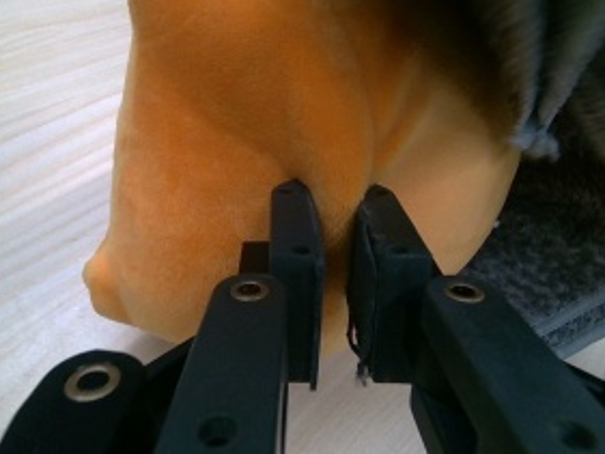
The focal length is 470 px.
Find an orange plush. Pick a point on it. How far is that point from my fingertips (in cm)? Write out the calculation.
Where the fingertips would meet: pixel (328, 226), depth ≈ 11.4 cm
Orange plush: pixel (313, 72), depth ≈ 9.1 cm
Forward = object depth - fingertip depth = 9.1 - 11.4 = -2.3 cm
Right of the fingertips ≈ -0.5 cm
Down from the fingertips ≈ -3.2 cm
Straight-line distance = sqrt(forward^2 + right^2 + down^2) = sqrt((-2.3)^2 + (-0.5)^2 + (-3.2)^2) = 4.0 cm
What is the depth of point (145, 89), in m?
0.100
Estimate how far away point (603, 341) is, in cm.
19.8
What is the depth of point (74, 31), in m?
0.273
